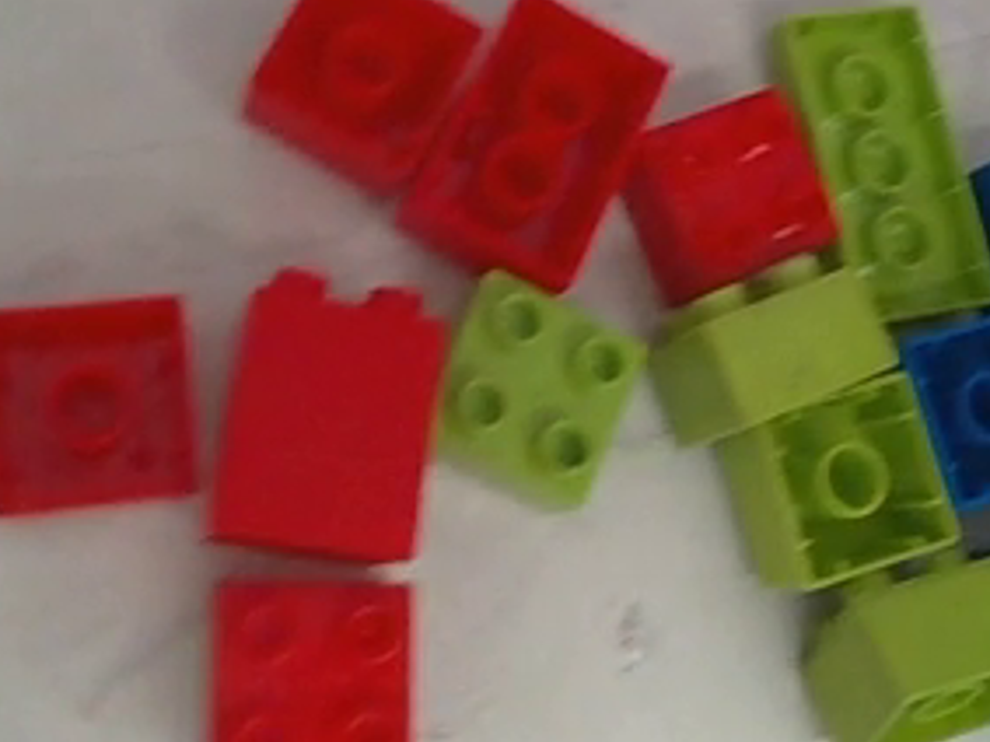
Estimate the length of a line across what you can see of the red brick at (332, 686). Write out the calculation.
Real size ≈ 3.1 cm
Edges: (211, 686), (414, 686)
Apparent size = 414 − 211 = 203 px
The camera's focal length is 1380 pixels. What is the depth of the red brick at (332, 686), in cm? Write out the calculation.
Distance = focal length × real size ÷ apparent size = 1380 × 3.1 ÷ 203 = 21.1 cm
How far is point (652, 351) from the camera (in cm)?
26.0
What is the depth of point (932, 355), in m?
0.257
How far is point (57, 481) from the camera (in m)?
0.210
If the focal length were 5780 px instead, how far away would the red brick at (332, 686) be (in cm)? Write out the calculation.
Distance = focal length × real size ÷ apparent size = 5780 × 3.1 ÷ 203 = 88.3 cm
